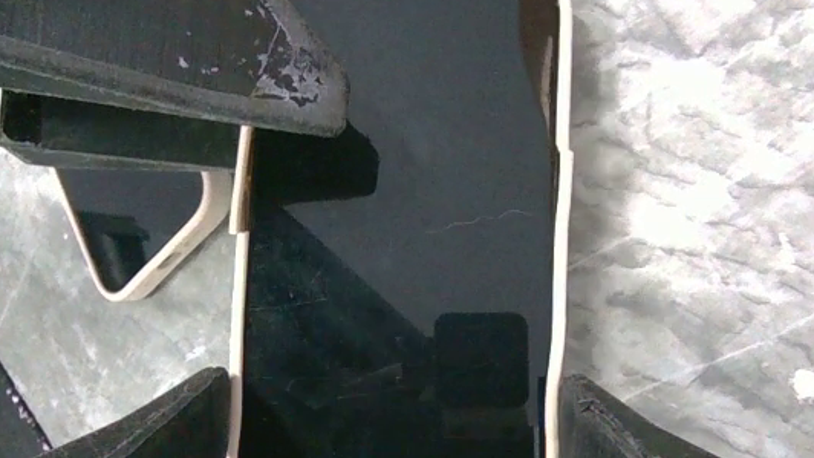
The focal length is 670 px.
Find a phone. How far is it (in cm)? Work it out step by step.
Pixel: (400, 170)
Opposite edges: (238, 273), (565, 287)
Size in the image = sqrt((565 - 238)^2 + (287 - 273)^2) = 327 px
Real size ≈ 7.5 cm
Depth = focal length * real size / size in the image = 670 * 7.5 / 327 = 15.4 cm
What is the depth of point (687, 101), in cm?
15.3
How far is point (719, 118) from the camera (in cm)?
15.0
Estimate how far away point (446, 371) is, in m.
0.147
